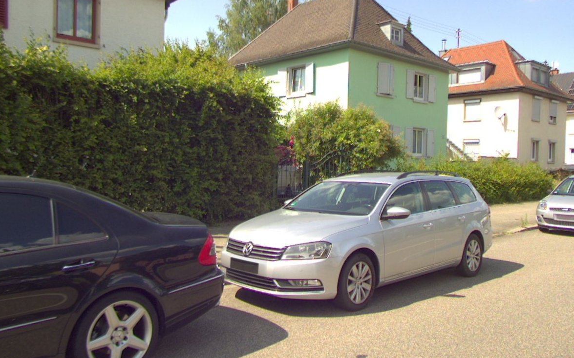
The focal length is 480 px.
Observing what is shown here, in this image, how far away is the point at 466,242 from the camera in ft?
22.9

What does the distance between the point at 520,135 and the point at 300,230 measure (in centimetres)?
3459

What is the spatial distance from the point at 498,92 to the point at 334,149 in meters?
25.6

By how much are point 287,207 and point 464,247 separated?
2583mm

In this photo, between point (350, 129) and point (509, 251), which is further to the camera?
point (350, 129)

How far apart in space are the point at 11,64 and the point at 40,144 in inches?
54.9

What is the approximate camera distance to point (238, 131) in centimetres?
1100

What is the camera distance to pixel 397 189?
19.6 ft

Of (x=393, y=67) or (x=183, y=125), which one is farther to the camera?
(x=393, y=67)

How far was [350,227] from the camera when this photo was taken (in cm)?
537

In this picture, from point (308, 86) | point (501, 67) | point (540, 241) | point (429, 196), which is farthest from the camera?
point (501, 67)

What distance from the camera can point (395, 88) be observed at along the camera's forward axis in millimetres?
25231

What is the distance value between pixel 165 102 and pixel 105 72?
1.45 m

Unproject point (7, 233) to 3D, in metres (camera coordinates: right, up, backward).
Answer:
(-1.80, -0.34, -3.02)

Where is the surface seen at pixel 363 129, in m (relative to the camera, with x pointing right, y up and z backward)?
(2.28, 1.47, -14.84)

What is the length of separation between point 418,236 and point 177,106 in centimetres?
630

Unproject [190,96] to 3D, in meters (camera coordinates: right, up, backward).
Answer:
(-2.16, 1.77, -10.62)

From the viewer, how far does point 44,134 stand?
8392 mm

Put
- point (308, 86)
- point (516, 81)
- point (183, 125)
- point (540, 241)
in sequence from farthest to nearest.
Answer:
point (516, 81)
point (308, 86)
point (540, 241)
point (183, 125)

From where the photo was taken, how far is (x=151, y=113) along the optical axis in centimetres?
988

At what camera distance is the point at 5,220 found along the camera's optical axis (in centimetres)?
292

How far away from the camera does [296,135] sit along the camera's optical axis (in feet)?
53.9

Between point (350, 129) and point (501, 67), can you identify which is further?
point (501, 67)
